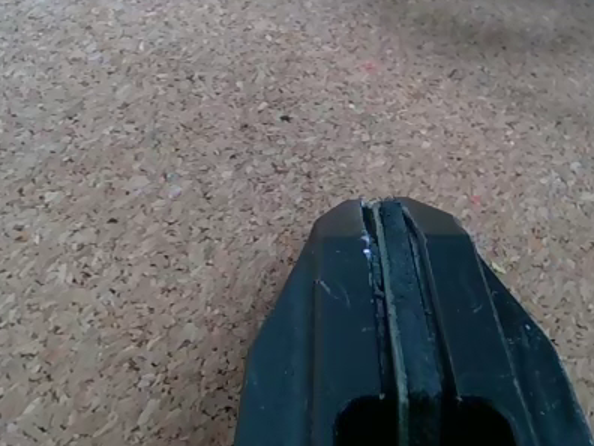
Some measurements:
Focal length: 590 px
* **camera proximity point (296, 200) vs point (416, 42):** point (296, 200)
* **point (369, 83) depth from viewpoint:** 139 millimeters
* **point (33, 120)-point (116, 425) closer to camera:** point (116, 425)
